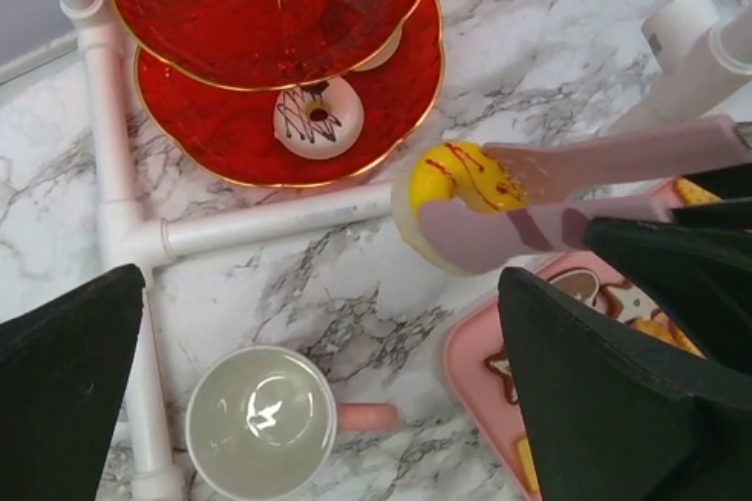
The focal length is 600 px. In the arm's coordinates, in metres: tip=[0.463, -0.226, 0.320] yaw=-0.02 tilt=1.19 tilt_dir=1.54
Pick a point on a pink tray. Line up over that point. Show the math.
Pink tray: pixel (480, 388)
Spot straight below the gripper: (331, 359)
Error right in the image ≈ 0.105 m
Error up in the image ≈ -0.021 m
Image right, in the arm's axes = (cos(yaw), sin(yaw)) = (cos(-0.02), sin(-0.02)) = (1.000, -0.020)
Image up, in the arm's axes = (-sin(yaw), cos(yaw)) = (0.020, 1.000)
Move = error right * image right + error up * image up = 0.105 * (1.000, -0.020) + (-0.021) * (0.020, 1.000) = (0.105, -0.023) m
Goal = tip + move = (0.463, -0.226) + (0.105, -0.023) = (0.568, -0.249) m
Length of the move = sqrt(0.105^2 + (-0.023)^2) = 0.107 m
Lined up before moving (within 0.02 m)? 0.107 >= 0.02, so no
